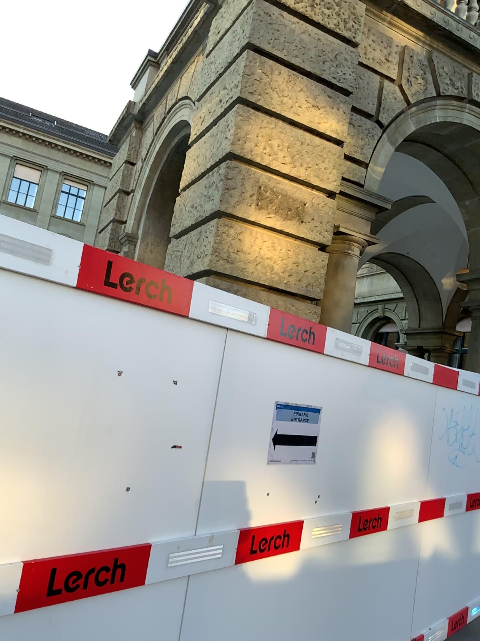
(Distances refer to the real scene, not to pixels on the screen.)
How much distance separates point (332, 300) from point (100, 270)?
343 centimetres

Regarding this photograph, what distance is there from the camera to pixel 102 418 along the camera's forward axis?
1827 millimetres

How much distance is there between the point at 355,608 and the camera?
3.19 m

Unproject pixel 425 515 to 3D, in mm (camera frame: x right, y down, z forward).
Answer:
(1379, 1499, 3961)

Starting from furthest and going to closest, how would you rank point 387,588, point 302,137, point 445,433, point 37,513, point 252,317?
point 302,137
point 445,433
point 387,588
point 252,317
point 37,513

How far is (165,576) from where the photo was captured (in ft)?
6.72

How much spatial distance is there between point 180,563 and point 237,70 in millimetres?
4077

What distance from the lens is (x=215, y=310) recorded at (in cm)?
220

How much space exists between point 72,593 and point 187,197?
11.9 feet

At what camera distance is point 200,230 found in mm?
4512

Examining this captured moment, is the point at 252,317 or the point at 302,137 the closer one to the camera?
the point at 252,317

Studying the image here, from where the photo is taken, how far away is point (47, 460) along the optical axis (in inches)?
65.8

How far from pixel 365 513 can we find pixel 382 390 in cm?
75

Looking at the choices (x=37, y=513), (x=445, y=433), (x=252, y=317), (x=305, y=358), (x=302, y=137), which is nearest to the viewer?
(x=37, y=513)

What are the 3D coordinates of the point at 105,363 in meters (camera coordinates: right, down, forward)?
(-0.46, 0.17, 1.83)

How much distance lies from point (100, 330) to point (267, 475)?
3.83ft

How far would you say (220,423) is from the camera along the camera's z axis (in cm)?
228

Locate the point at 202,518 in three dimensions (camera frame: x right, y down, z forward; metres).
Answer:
(-0.15, 0.85, 2.21)

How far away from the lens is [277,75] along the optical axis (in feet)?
15.7

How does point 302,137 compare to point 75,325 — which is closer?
point 75,325

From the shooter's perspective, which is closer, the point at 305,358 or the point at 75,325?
the point at 75,325

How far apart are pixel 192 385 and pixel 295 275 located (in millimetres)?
2747

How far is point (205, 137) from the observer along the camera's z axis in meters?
4.96
